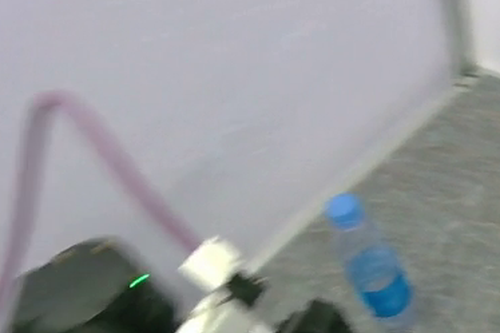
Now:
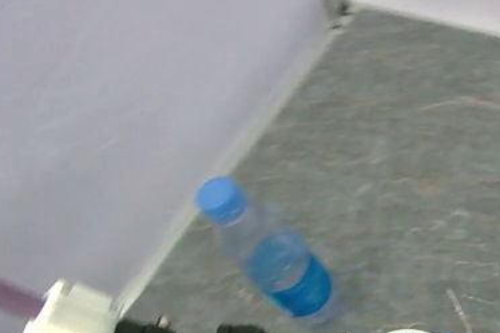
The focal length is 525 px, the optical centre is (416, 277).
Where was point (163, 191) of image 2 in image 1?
[290, 195]
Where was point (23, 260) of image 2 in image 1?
[179, 227]
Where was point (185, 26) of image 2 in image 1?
[339, 68]
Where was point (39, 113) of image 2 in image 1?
[220, 119]
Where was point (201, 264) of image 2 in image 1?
[308, 259]
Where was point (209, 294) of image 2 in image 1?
[309, 285]
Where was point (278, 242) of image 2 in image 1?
[377, 253]
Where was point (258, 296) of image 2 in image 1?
[350, 294]
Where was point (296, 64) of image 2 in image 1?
[419, 110]
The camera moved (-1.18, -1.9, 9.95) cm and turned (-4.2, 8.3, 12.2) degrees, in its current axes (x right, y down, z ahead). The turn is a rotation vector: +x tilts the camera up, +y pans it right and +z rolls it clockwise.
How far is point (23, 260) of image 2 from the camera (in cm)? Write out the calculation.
In image 1: (179, 227)
Lens distortion: too large to triangulate
Estimated depth ≈ 57.8 cm
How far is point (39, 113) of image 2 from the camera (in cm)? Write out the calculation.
In image 1: (220, 119)
Lens distortion: too large to triangulate
Estimated depth ≈ 53.8 cm
